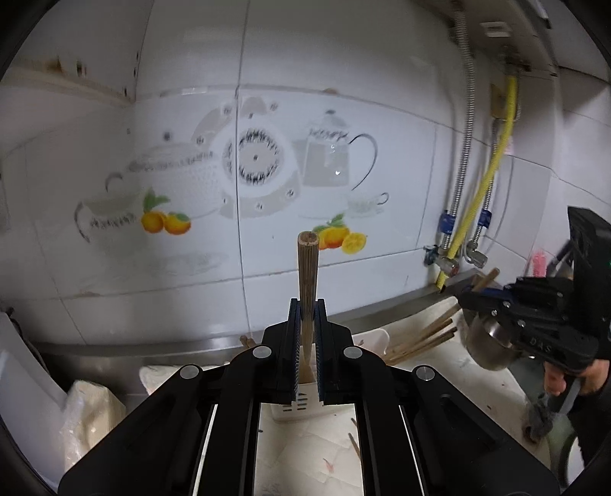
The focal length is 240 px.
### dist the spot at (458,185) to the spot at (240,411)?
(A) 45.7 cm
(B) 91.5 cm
A

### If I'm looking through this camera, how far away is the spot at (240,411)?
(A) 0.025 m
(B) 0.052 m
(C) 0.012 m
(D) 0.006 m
B

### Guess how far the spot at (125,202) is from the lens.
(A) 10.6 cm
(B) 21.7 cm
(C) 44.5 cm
B

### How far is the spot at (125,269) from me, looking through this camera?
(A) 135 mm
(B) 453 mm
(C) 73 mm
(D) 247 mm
D

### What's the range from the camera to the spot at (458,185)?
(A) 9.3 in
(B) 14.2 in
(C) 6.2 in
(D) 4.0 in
B

